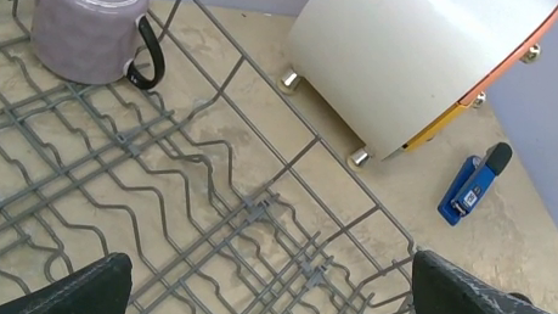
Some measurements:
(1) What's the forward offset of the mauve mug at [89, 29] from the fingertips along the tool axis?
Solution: ~262 mm
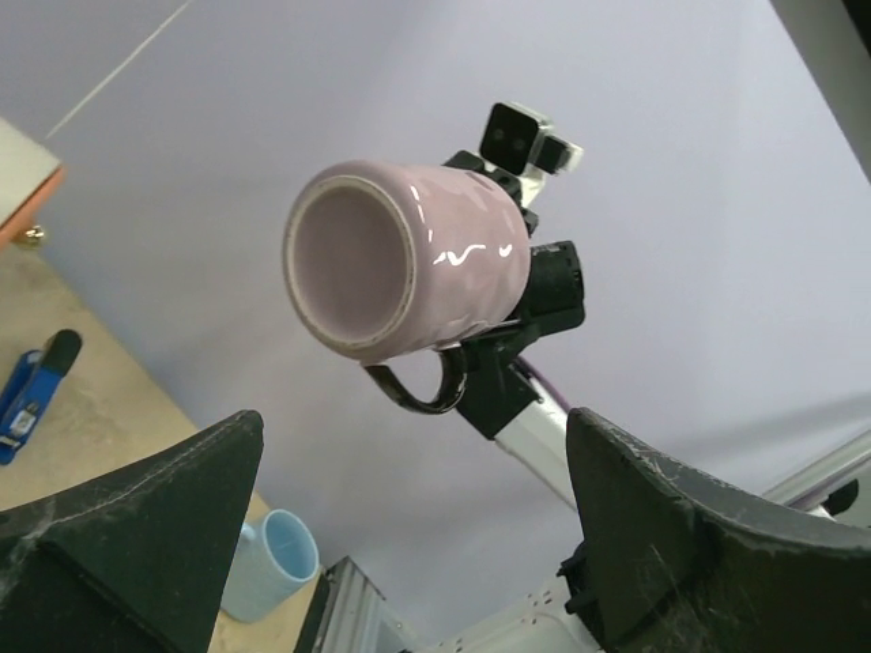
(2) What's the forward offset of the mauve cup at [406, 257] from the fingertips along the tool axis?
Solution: ~73 mm
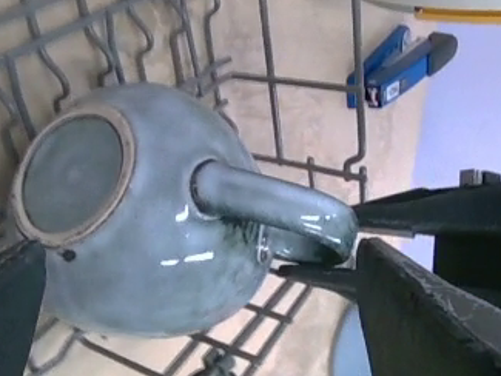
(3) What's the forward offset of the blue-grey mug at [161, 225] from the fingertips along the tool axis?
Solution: ~29 mm
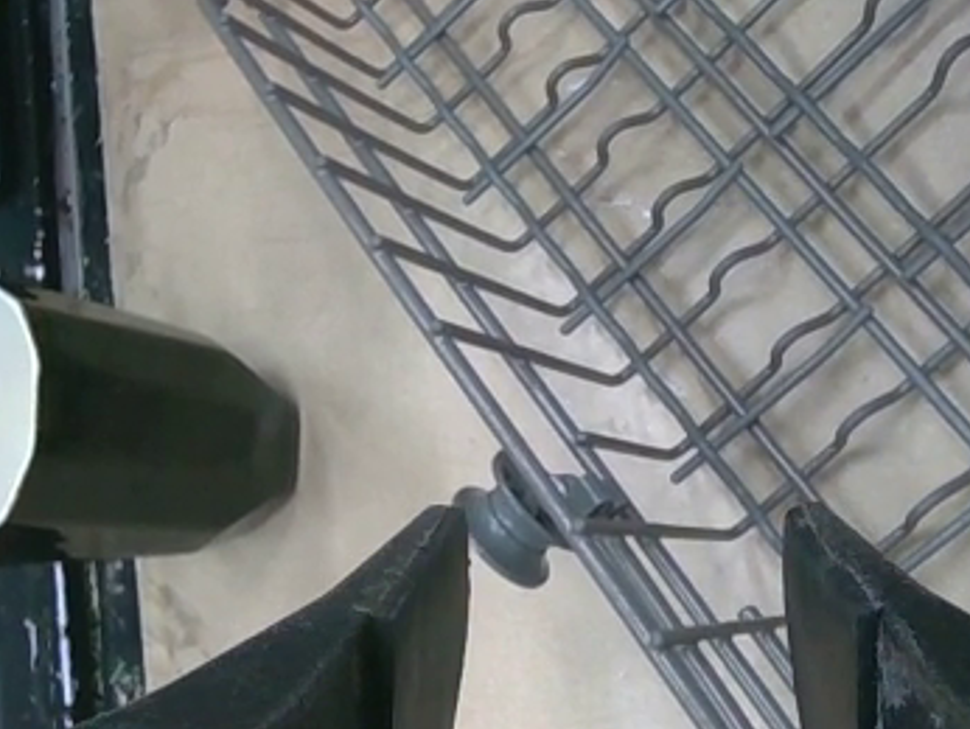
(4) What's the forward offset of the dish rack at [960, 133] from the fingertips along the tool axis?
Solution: ~165 mm
